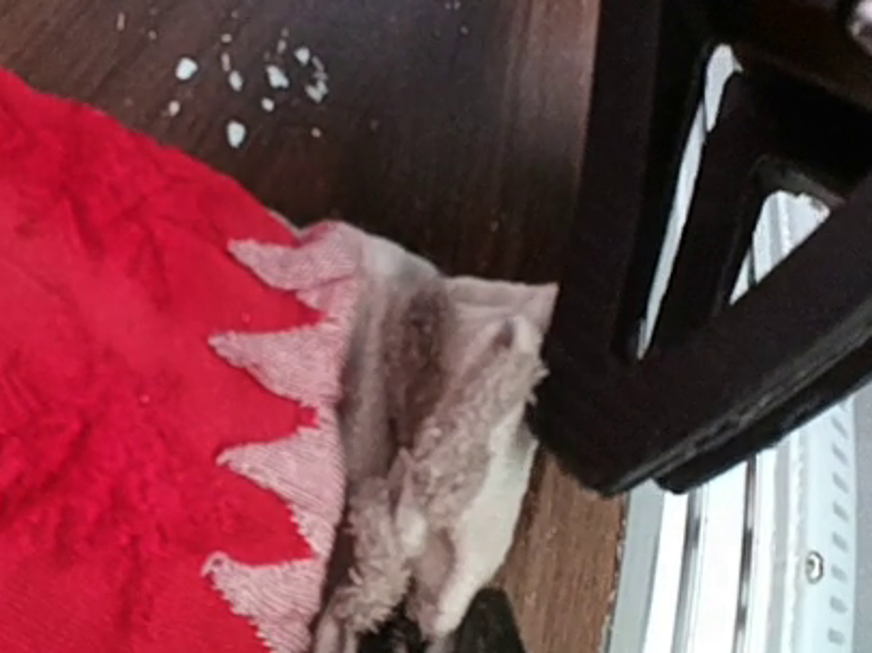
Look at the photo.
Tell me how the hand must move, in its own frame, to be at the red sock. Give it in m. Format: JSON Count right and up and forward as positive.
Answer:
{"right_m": -0.040, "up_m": 0.042, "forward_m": -0.016}
